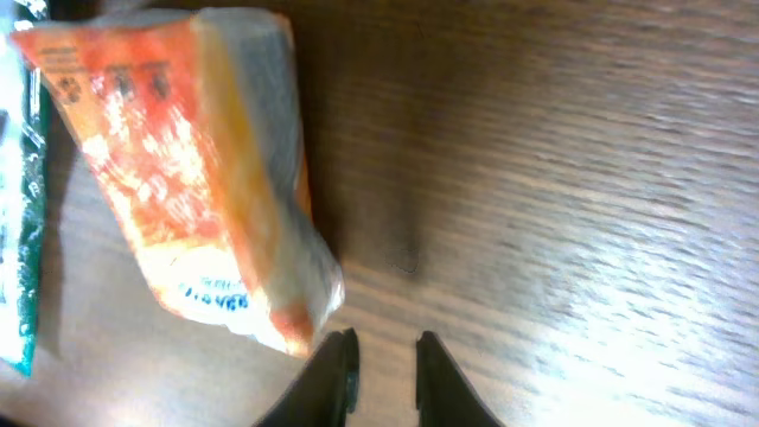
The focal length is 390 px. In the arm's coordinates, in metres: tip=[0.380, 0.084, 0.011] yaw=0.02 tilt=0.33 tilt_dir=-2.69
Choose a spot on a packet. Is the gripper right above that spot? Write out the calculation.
Packet: at (170, 81)
Where the gripper would land: (395, 300)
Offset right in the picture ≈ -0.031 m
Offset up in the picture ≈ 0.066 m
Picture right, in the arm's axes = (cos(yaw), sin(yaw)) = (cos(0.02), sin(0.02)) = (1.000, 0.020)
Picture up, in the arm's axes = (-sin(yaw), cos(yaw)) = (-0.020, 1.000)
Move = offset right · picture right + offset up · picture up = -0.031 · (1.000, 0.020) + 0.066 · (-0.020, 1.000) = (-0.032, 0.065) m
Target = tip + move = (0.380, 0.084) + (-0.032, 0.065) = (0.348, 0.149) m
Distance to move = √((-0.032)² + 0.065²) = 0.072 m
Lined up (within 0.02 m)? 0.072 ≥ 0.02, so no
